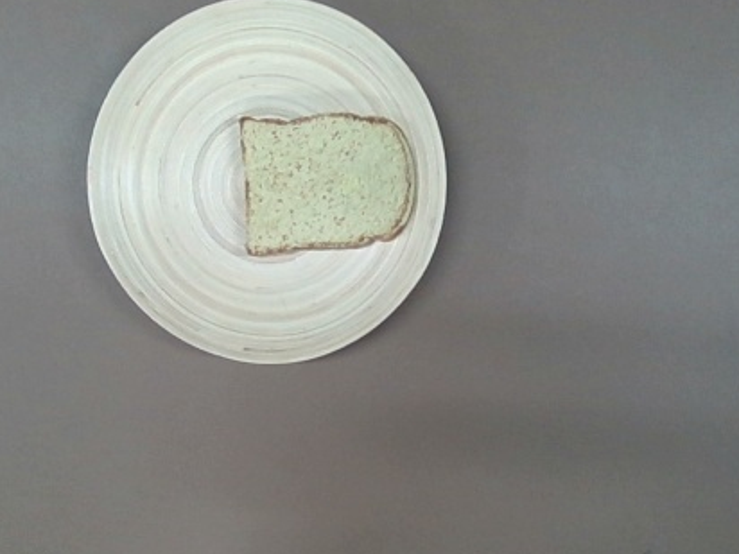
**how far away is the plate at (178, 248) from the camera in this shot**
approx. 61.0 centimetres

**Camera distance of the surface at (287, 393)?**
approx. 64.0 centimetres

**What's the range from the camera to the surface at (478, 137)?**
approx. 63.4 centimetres

